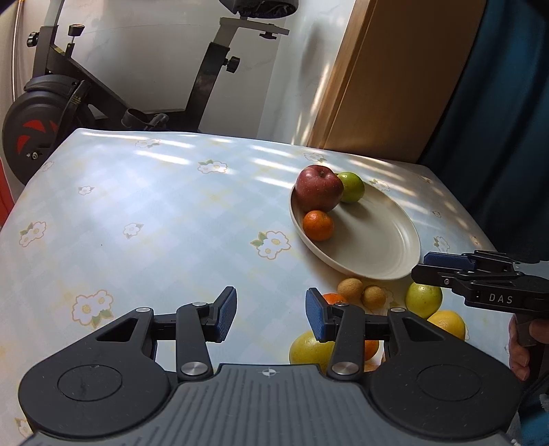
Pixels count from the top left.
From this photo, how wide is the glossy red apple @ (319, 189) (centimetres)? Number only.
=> 6.0
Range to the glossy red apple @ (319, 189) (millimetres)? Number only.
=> 296
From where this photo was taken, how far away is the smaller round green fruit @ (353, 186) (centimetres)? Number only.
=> 35.2
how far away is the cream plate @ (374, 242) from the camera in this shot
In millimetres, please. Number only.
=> 332
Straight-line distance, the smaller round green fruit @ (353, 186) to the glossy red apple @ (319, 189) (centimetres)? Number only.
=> 8.5
